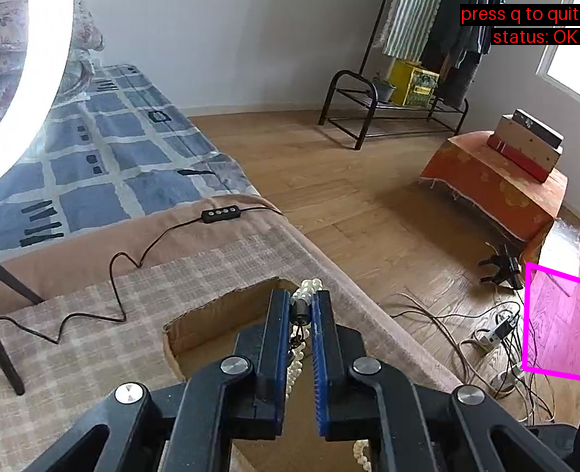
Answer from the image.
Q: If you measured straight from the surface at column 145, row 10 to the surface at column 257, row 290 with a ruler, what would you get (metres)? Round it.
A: 1.4
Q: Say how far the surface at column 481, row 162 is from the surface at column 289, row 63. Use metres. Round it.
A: 1.2
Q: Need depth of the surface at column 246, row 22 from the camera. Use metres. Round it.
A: 1.5
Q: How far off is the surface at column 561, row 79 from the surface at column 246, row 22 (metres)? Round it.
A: 2.8
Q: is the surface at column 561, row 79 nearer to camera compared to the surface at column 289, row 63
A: no
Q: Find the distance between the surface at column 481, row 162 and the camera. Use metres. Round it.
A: 1.4
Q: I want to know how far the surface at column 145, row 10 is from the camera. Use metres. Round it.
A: 1.1
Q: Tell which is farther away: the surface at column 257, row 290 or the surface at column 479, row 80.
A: surface at column 479, row 80
